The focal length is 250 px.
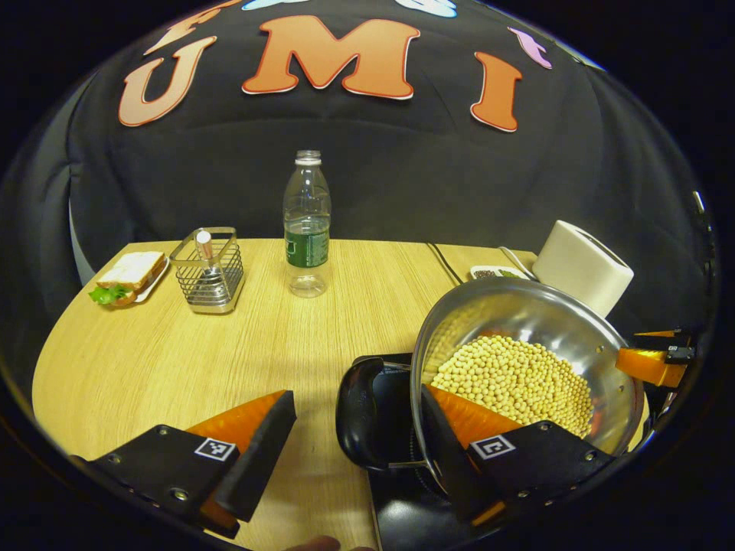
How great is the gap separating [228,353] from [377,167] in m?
0.498

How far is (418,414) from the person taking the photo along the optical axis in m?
0.112

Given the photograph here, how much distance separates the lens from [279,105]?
37.2 centimetres

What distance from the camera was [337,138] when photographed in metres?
0.445

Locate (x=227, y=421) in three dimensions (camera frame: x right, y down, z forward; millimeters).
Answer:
(-68, 83, 87)

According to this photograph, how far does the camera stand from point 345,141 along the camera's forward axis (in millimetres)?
453

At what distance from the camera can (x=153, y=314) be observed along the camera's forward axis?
0.270 meters

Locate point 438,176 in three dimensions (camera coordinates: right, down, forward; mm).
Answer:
(173, -268, 525)

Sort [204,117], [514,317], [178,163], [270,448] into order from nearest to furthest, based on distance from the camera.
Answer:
[270,448]
[514,317]
[204,117]
[178,163]

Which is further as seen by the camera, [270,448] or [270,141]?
[270,141]

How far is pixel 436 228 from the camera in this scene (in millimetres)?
622

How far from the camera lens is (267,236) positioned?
0.591m

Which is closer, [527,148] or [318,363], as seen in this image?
[318,363]

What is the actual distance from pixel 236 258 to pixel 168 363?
20.6cm

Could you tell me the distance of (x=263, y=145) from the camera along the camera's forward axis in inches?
16.99

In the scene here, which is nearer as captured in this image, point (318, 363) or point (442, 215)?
point (318, 363)

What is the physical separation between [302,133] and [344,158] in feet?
0.380

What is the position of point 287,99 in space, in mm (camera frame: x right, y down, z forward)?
(-155, -421, 362)

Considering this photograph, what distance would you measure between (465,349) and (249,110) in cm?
61.7

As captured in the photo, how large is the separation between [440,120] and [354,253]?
1.310 ft

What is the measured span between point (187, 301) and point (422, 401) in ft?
1.107

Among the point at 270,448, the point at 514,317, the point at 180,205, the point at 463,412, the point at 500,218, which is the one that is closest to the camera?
the point at 270,448

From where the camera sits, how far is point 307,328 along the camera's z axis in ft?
1.001
